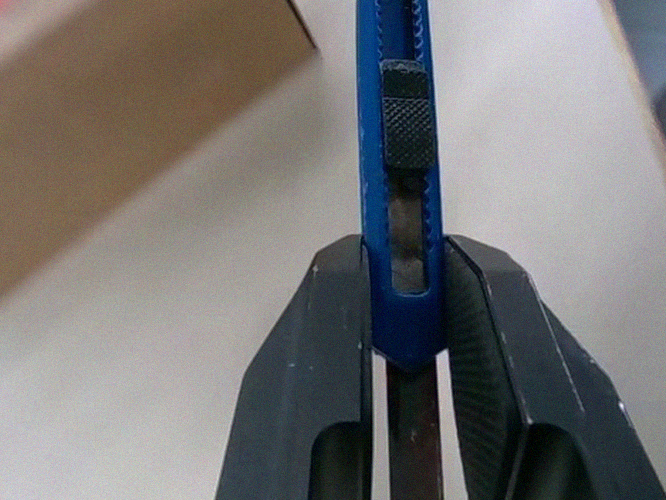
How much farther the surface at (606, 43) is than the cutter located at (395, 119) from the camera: 65 mm.
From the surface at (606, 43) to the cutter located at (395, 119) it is 106 mm.
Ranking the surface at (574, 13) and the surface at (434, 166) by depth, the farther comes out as the surface at (574, 13).
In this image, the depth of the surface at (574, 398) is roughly 61 mm.
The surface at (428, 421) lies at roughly 90 mm from the camera.
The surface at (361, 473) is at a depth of 64 mm.
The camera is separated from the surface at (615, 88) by 155 mm.
